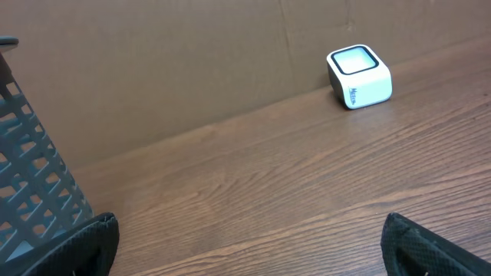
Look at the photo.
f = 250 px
How far forward, along the gripper's axis, is the white box seen at (359,77) from the tips of the jaws?
Estimated 39.4 cm.
what's the side-to-side gap from the fingers to the white box seen at (359,77)
20.9 cm right to line up with the white box seen at (359,77).
